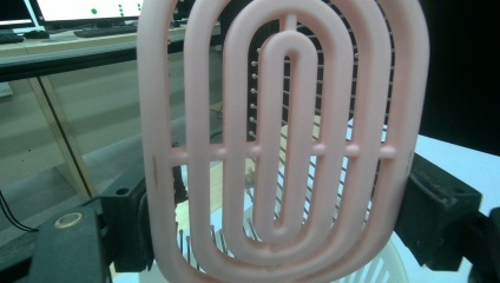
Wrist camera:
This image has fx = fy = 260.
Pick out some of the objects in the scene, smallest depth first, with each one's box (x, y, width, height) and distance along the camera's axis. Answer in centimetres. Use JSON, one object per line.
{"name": "black computer mouse", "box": [24, 31, 26, 8], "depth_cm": 108.4}
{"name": "black keyboard", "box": [74, 26, 63, 12], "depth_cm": 123.2}

